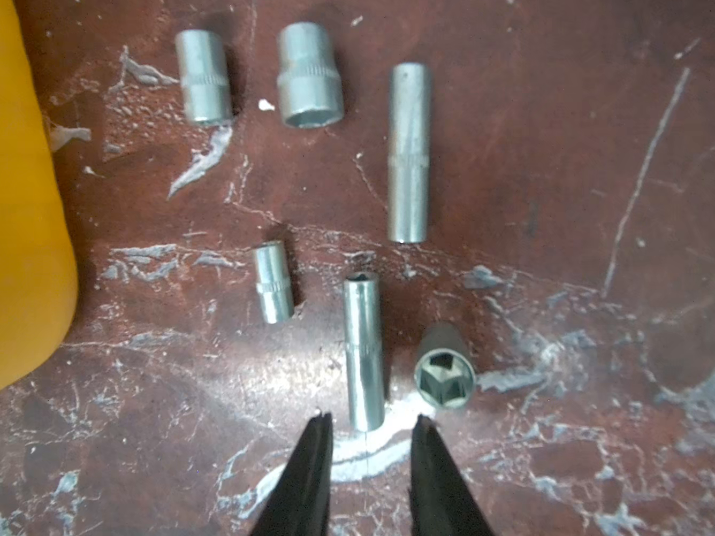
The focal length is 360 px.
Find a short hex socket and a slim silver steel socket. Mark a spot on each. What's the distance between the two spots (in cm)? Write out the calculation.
Short hex socket: pixel (310, 79), depth ≈ 9.8 cm
Slim silver steel socket: pixel (271, 257), depth ≈ 11.7 cm
Gap across the image ≈ 4.9 cm
Depth gap = 11.7 - 9.8 = 1.9 cm
Straight-line distance = sqrt(gap across the image^2 + depth gap^2) = sqrt(4.9^2 + 1.9^2) = 5.3 cm
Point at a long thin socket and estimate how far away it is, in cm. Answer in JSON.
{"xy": [363, 342], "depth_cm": 11.3}
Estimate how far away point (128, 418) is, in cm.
15.0
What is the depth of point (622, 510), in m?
0.116
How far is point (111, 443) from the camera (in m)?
0.154
